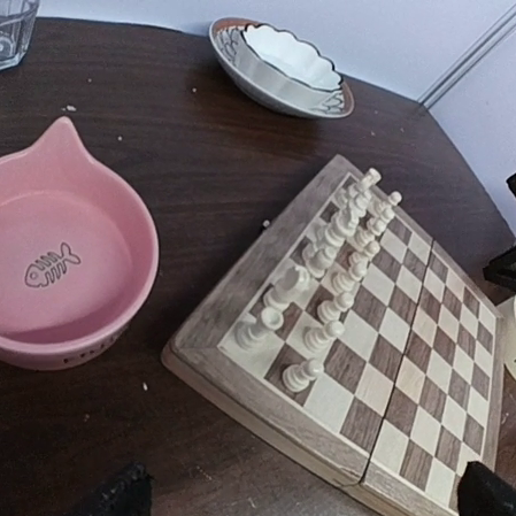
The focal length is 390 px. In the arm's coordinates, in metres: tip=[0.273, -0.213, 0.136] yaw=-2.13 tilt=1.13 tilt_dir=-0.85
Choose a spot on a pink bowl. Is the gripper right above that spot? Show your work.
Pink bowl: at (45, 253)
Going straight down, the gripper lands at: (181, 501)
Error right in the image: about -0.111 m
Error up in the image: about 0.117 m
Image right, in the arm's axes = (cos(yaw), sin(yaw)) = (cos(-2.13), sin(-2.13)) = (-0.531, -0.848)
Image up, in the arm's axes = (-sin(yaw), cos(yaw)) = (0.848, -0.531)
Move = error right * image right + error up * image up = -0.111 * (-0.531, -0.848) + 0.117 * (0.848, -0.531) = (0.158, 0.032) m
New position = tip + move = (0.273, -0.213) + (0.158, 0.032) = (0.431, -0.181) m
Length of the move = sqrt(0.158^2 + 0.032^2) = 0.161 m
Lined up (within 0.02 m)? 0.161 >= 0.02, so no
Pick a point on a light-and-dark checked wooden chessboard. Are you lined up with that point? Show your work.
Light-and-dark checked wooden chessboard: at (402, 408)
Going straight down, the gripper lands at: (181, 501)
Error right in the image: about 0.146 m
Error up in the image: about 0.075 m
Image right, in the arm's axes = (cos(yaw), sin(yaw)) = (cos(-2.13), sin(-2.13)) = (-0.531, -0.848)
Image up, in the arm's axes = (-sin(yaw), cos(yaw)) = (0.848, -0.531)
Move = error right * image right + error up * image up = 0.146 * (-0.531, -0.848) + 0.075 * (0.848, -0.531) = (-0.014, -0.164) m
New position = tip + move = (0.273, -0.213) + (-0.014, -0.164) = (0.259, -0.377) m
Length of the move = sqrt((-0.014)^2 + (-0.164)^2) = 0.165 m
Lined up (within 0.02 m)? 0.165 >= 0.02, so no
